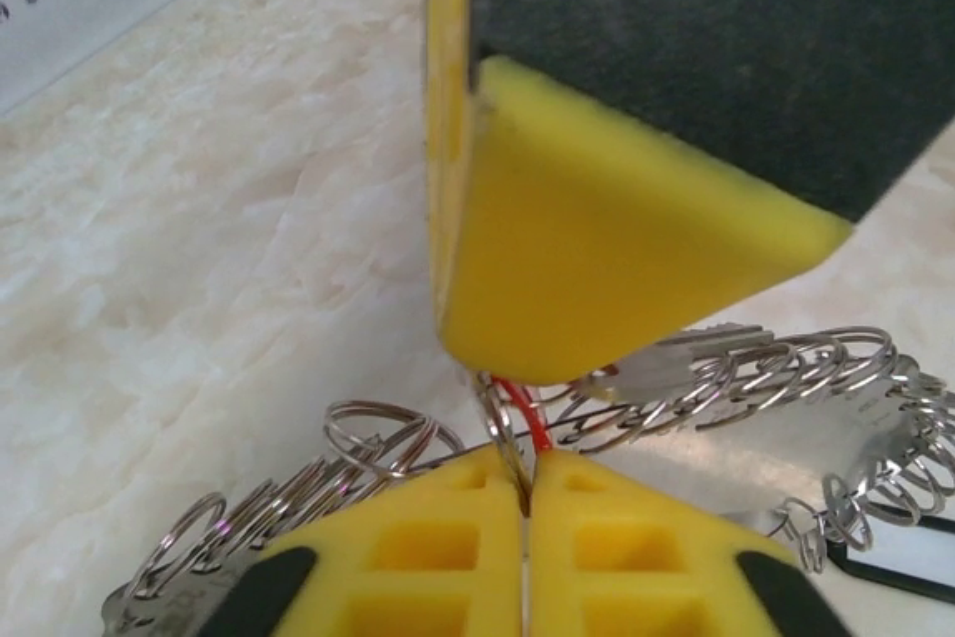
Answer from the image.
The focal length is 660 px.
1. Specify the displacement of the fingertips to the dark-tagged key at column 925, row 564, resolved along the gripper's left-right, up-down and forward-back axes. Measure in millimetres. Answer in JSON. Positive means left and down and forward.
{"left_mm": -108, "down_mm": 83, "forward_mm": 50}
